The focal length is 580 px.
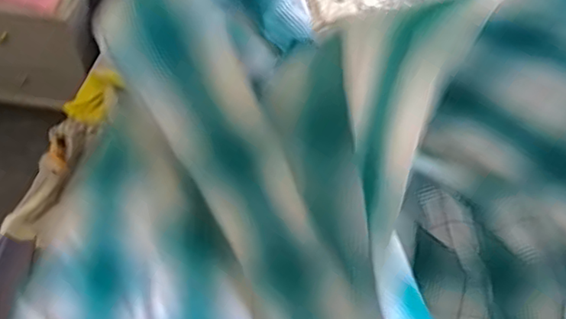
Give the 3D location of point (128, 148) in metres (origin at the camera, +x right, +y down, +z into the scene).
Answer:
(-0.250, -0.015, 0.942)

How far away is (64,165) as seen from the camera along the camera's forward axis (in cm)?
106.4

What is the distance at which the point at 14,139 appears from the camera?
1.64 meters

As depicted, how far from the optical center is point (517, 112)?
2.925 feet

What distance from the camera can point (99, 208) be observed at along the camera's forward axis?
0.91 metres

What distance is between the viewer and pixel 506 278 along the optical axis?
975mm

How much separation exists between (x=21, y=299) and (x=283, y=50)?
0.61 meters

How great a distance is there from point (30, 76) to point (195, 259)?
38.75 inches

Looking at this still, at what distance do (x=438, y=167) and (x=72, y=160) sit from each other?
65.2cm

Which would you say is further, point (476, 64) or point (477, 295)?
point (477, 295)

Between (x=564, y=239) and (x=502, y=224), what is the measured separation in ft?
0.31

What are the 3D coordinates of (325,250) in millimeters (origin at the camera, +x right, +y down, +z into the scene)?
(59, 128, 808)

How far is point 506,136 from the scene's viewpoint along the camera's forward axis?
92.6 cm

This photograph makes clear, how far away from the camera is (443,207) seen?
1044 millimetres

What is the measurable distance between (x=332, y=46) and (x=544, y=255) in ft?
1.67

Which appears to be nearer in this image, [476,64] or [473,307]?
[476,64]

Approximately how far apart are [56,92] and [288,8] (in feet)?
2.87

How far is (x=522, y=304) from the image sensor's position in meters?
0.94

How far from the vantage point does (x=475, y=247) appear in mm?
1024

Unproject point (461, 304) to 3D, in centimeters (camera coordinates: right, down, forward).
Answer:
(29.9, 24.5, 97.8)
